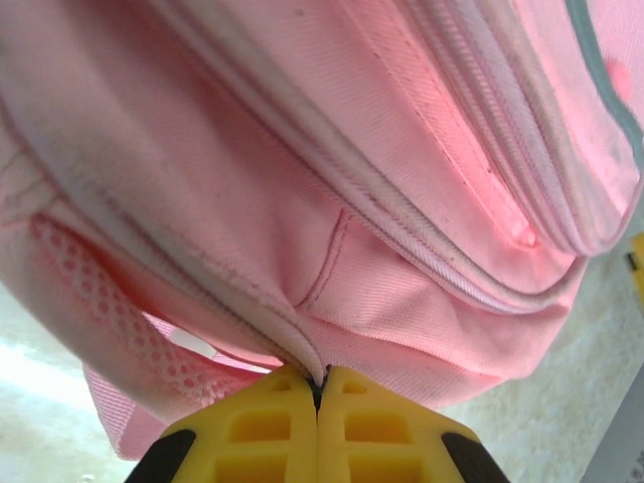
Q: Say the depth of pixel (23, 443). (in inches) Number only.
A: 6.4
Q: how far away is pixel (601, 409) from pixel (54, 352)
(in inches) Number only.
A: 28.8
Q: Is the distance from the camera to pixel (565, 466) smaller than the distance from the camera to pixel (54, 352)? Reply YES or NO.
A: NO.
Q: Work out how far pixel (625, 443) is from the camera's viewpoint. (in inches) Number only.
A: 26.8
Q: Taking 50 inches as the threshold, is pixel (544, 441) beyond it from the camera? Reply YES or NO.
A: NO.
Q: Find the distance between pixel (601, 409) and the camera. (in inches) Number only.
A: 23.7
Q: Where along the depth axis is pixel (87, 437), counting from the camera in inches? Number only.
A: 6.9
